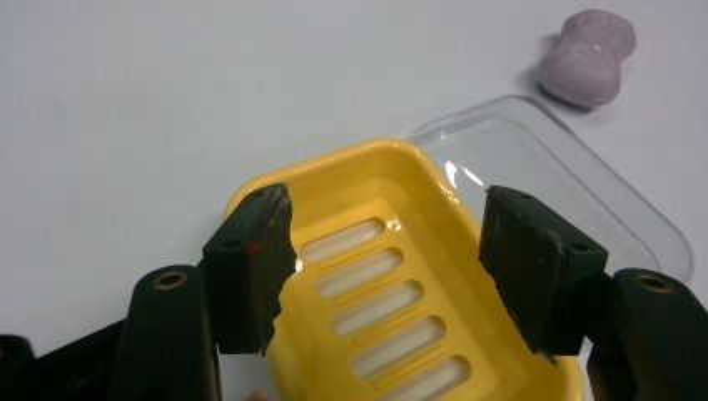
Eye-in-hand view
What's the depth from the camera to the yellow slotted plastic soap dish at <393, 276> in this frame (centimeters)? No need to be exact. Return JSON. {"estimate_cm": 16}
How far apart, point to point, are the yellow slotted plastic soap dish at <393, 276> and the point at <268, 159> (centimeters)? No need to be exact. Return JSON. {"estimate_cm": 9}
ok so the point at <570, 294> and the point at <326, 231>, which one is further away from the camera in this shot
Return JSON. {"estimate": "point at <326, 231>"}
